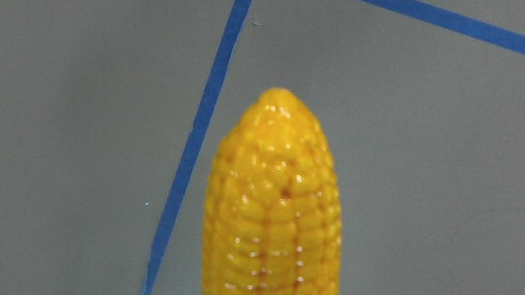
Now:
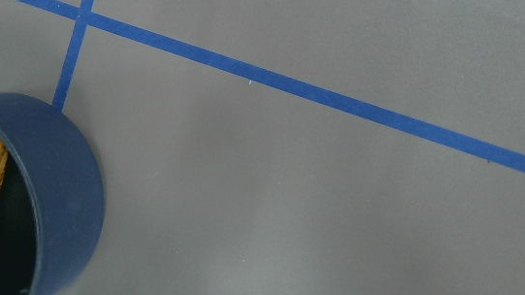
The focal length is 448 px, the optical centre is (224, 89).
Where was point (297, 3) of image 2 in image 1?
out of view
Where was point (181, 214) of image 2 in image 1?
out of view
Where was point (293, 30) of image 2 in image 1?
out of view
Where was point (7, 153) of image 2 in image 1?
out of view
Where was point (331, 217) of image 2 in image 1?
out of view
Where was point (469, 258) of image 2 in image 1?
[88, 10]
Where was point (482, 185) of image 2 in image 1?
out of view
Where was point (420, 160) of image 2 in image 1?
out of view
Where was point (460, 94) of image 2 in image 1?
out of view
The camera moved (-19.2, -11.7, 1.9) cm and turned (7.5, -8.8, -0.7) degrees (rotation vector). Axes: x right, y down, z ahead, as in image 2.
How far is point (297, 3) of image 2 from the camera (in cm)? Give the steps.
In image 1: out of view, so can't triangulate
Depth: about 29.7 cm
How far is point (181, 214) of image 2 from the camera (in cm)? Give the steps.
In image 1: out of view, so can't triangulate
Depth: about 32.1 cm
